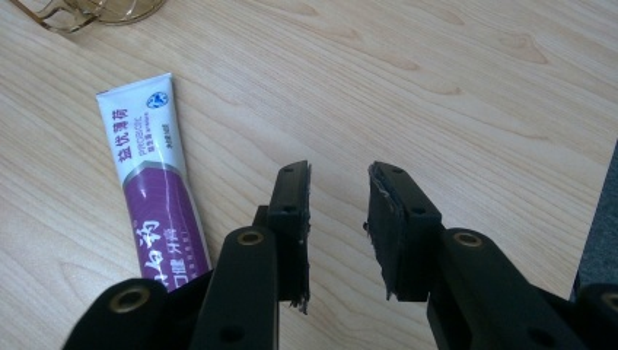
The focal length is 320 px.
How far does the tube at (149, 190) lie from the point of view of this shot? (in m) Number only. 0.159
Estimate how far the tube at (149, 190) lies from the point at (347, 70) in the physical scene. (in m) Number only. 0.145
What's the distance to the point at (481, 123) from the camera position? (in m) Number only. 0.211
